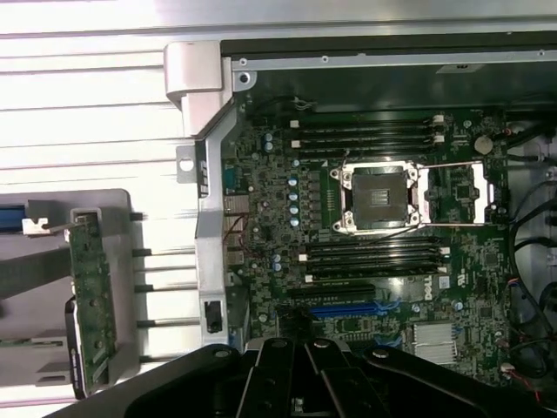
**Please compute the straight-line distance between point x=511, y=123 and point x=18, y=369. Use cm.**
60.1 cm

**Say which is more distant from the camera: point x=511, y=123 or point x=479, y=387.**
point x=511, y=123

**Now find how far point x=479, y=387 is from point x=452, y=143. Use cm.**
33.2 cm

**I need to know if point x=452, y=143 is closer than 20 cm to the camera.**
no

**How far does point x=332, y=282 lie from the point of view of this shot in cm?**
36.2 cm

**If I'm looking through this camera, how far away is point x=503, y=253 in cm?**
36.8 cm

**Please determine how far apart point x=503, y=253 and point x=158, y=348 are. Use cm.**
39.3 cm

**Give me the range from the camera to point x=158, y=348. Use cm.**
38.0 cm

